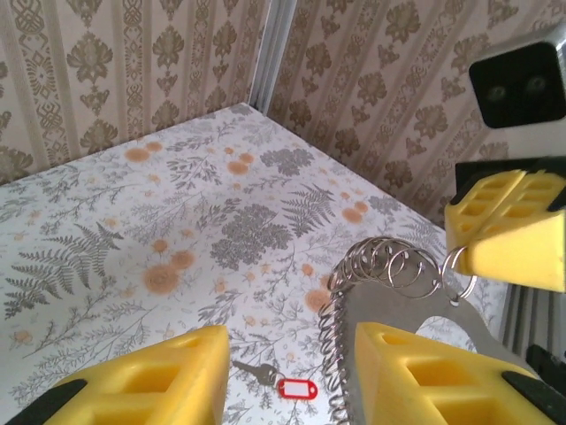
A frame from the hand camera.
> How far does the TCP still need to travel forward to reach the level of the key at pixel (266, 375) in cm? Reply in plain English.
That'd be 21.0cm.
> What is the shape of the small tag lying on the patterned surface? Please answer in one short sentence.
The tag is a rectangle with rounded corners.
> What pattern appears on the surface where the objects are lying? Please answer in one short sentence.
It has a botanical pattern of grey ferns and foliage with orange flowers.
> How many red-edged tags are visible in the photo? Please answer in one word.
One.
